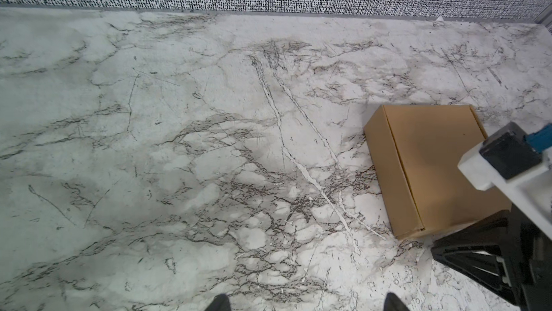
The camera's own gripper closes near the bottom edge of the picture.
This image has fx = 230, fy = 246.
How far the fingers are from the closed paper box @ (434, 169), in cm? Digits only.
23.3
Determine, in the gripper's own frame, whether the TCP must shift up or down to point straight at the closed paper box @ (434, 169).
down
